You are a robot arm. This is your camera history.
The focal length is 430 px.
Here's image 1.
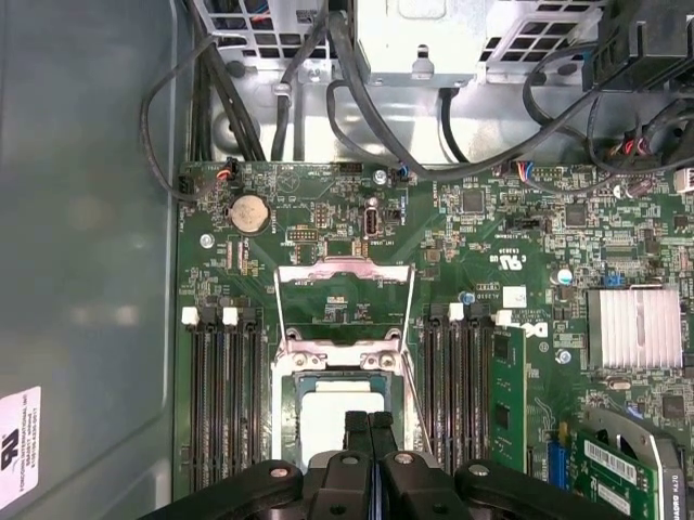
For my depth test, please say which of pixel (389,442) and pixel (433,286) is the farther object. Pixel (433,286).
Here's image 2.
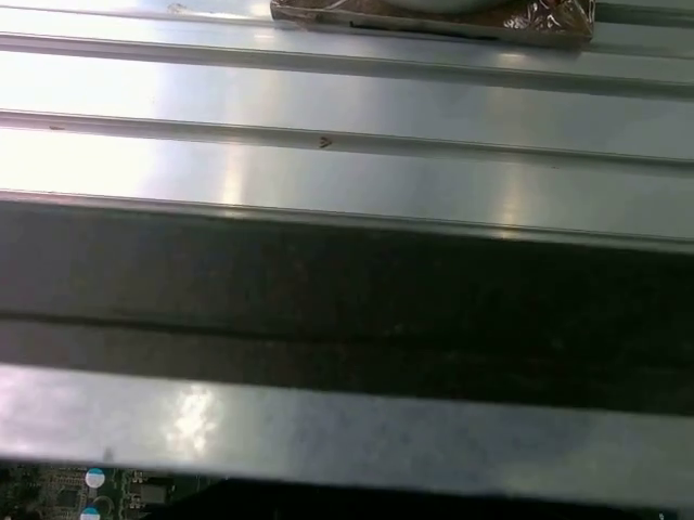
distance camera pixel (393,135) 21.0 centimetres.
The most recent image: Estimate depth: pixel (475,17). 20.6 centimetres.
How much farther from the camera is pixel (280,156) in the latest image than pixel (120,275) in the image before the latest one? 3.3 centimetres.
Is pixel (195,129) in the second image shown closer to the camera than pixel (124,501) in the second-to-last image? No.
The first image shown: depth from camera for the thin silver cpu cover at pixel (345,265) 22.1 centimetres.
